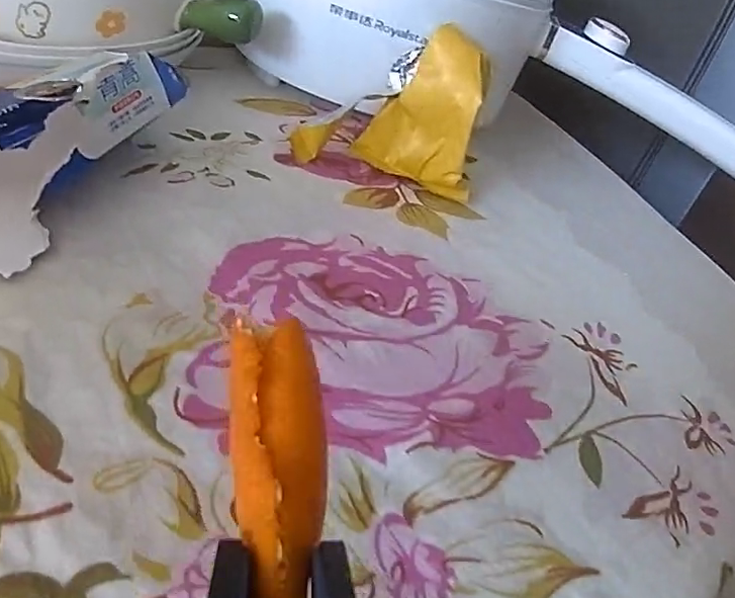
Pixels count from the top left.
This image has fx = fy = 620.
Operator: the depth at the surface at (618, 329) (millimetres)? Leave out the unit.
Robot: 333
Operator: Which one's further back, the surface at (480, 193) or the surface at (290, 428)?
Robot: surface at (480, 193)
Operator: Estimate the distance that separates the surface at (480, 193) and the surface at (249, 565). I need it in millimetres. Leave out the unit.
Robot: 324
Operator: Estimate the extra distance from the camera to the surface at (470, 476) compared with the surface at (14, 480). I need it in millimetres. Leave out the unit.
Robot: 59
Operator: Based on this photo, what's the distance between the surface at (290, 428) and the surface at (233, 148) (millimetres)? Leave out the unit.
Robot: 251
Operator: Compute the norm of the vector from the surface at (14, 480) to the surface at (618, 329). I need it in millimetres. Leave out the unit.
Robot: 306
